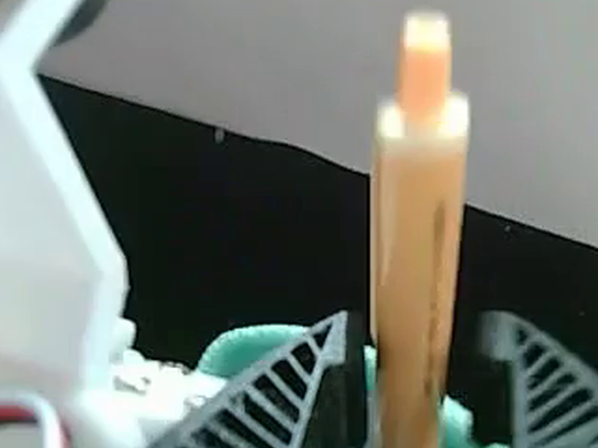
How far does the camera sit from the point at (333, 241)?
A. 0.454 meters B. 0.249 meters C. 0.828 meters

A.

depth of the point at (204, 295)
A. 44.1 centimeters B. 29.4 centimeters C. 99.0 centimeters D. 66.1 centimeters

A.

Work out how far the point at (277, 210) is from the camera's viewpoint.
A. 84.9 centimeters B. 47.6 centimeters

B.

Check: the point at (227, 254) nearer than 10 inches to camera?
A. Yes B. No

B.

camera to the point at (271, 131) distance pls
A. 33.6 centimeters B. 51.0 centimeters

B.

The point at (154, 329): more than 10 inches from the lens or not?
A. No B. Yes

B.

